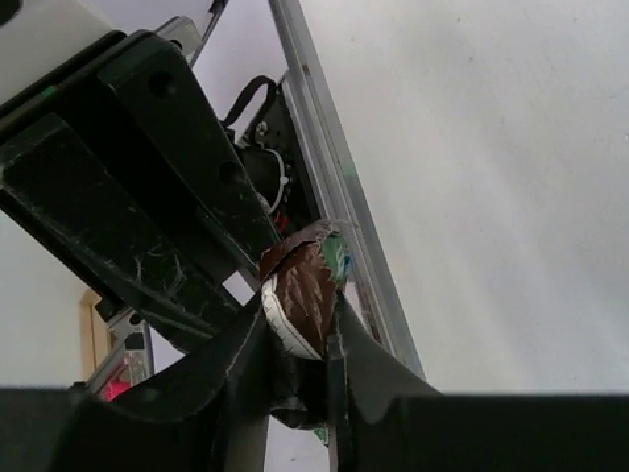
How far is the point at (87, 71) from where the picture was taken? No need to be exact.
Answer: Approximately 15 cm.
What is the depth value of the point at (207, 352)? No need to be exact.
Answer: Roughly 9 cm from the viewpoint.
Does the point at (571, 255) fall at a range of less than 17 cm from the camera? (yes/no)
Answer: no
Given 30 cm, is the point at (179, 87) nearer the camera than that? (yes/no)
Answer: yes
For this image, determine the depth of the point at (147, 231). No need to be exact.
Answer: Somewhere near 15 cm.
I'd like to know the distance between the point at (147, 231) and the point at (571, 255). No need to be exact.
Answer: Around 24 cm.
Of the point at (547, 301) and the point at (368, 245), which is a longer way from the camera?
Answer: The point at (368, 245), I'd say.
